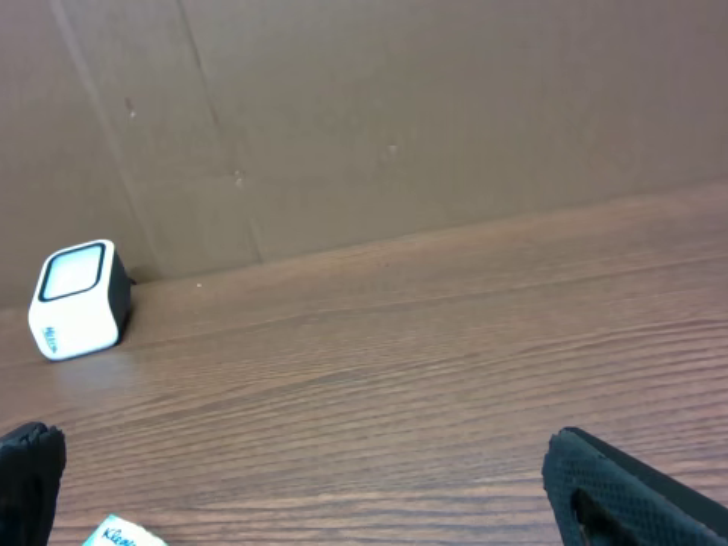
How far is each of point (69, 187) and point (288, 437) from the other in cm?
47.5

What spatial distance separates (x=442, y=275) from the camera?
1.730 ft

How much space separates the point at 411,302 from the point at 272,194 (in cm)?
23.8

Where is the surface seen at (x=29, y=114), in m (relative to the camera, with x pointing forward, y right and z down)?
(0.564, -0.412, -0.196)

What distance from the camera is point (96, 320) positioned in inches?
19.82

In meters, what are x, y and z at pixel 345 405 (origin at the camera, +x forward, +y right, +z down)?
(0.376, -0.015, 0.101)

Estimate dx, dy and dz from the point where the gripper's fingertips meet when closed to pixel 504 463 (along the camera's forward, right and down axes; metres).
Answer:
(0.213, 0.094, 0.081)

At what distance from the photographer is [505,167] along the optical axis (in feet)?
1.962

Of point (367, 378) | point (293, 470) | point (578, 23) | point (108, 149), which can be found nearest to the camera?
point (293, 470)

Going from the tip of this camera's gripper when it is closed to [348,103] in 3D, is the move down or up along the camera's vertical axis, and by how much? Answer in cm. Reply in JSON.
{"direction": "up", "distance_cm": 22.8}

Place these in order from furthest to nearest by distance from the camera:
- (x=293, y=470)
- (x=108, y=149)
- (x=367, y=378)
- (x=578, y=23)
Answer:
(x=108, y=149)
(x=578, y=23)
(x=367, y=378)
(x=293, y=470)

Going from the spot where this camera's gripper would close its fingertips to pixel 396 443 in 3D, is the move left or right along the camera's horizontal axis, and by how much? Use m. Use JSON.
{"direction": "right", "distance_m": 0.031}

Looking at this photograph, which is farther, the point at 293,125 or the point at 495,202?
the point at 495,202

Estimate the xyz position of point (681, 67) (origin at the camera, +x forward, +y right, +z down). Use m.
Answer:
(0.552, 0.334, -0.218)

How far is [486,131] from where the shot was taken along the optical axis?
57.9 cm

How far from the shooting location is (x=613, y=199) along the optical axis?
61.1cm

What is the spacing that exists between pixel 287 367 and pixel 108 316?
22.4cm

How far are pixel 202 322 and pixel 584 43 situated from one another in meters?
0.507

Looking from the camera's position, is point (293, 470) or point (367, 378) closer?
point (293, 470)

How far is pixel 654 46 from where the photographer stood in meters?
0.542

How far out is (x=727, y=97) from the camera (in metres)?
0.566

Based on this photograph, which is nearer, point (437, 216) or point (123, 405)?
point (123, 405)

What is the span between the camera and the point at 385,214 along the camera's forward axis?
2.042 feet

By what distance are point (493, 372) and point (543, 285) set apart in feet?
0.431

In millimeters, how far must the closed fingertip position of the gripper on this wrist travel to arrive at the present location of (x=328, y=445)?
262

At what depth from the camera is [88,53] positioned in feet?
1.750

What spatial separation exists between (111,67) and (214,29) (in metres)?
0.132
